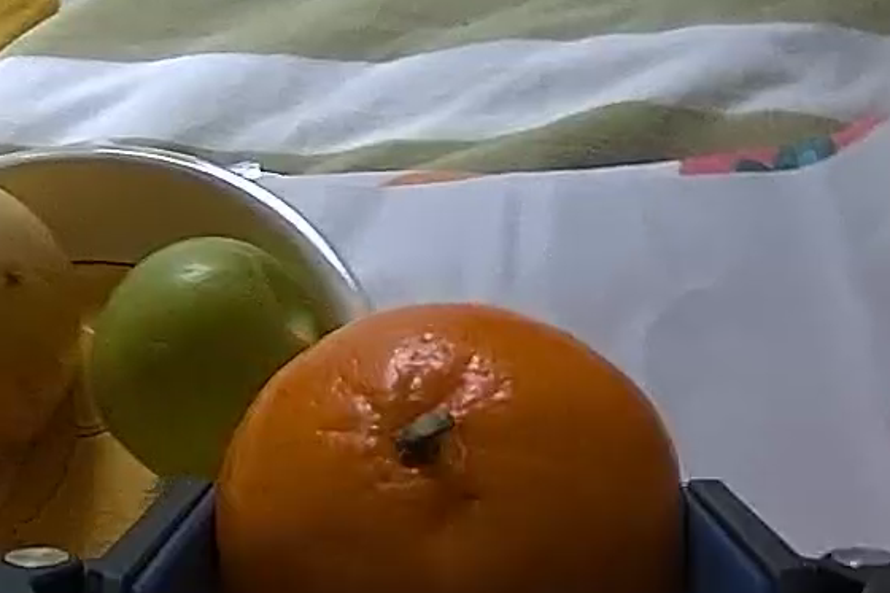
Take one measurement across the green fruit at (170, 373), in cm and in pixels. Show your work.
Physical size ~ 5.2 cm
Opposite edges: (120, 441), (262, 250)
Size in pixels = sqrt((262 - 120)**2 + (441 - 250)**2) = 238 px
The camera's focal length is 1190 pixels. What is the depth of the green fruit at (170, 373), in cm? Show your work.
Depth = focal length * physical size / size in pixels = 1190 * 5.2 / 238 = 26.0 cm
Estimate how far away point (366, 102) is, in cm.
64.0
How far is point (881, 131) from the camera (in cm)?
29.4
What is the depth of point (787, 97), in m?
0.574
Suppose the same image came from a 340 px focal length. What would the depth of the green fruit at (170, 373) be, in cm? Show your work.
Depth = focal length * physical size / size in pixels = 340 * 5.2 / 238 = 7.4 cm
